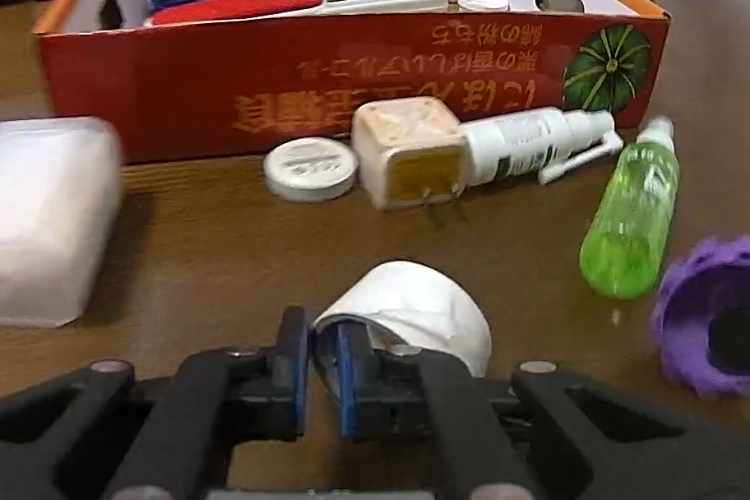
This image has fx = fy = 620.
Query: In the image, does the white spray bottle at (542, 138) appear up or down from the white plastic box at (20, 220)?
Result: Up.
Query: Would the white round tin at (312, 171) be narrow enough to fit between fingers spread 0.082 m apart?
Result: Yep.
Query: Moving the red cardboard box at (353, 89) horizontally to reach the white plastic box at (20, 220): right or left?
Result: Left.
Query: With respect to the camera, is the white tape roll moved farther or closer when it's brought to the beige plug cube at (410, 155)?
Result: Farther.
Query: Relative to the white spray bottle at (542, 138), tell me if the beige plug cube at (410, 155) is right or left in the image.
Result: Left.
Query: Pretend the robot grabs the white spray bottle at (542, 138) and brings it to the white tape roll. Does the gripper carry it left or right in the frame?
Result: Left.
